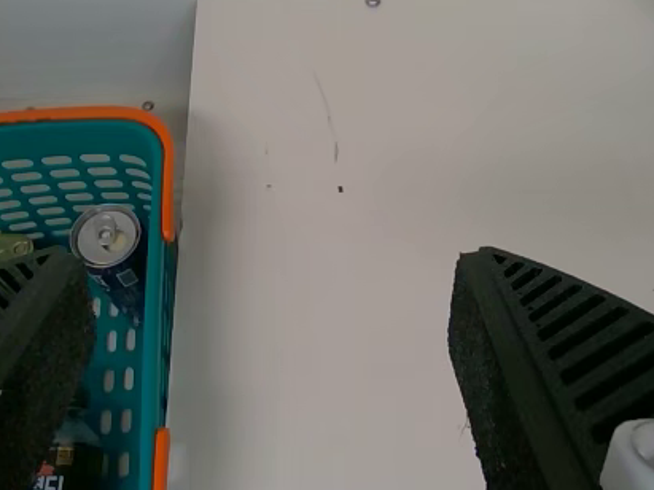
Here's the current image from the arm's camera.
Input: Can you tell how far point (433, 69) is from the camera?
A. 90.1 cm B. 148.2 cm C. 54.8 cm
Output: C. 54.8 cm
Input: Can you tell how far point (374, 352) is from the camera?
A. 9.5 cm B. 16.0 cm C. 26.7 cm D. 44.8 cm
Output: D. 44.8 cm
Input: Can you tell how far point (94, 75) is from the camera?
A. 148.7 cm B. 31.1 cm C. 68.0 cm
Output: C. 68.0 cm
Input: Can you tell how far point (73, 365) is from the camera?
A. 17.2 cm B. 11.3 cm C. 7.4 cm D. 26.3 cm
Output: B. 11.3 cm
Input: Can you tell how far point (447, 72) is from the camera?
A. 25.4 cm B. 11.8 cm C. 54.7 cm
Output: C. 54.7 cm
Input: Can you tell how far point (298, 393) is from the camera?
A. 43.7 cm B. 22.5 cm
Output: A. 43.7 cm
